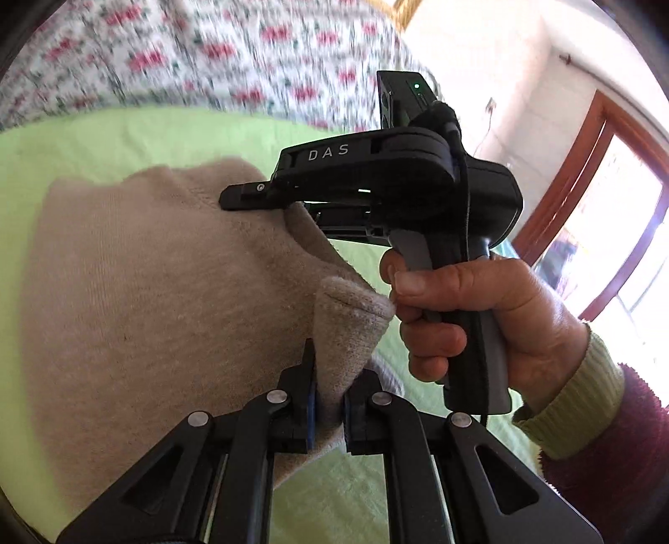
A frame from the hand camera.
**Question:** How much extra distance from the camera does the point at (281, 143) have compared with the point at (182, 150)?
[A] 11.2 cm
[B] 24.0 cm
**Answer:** A

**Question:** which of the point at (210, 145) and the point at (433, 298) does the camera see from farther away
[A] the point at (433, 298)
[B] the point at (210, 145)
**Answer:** B

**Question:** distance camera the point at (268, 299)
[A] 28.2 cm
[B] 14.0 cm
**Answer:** B

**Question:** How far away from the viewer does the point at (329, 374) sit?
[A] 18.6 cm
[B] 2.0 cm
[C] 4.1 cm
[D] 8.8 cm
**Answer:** D

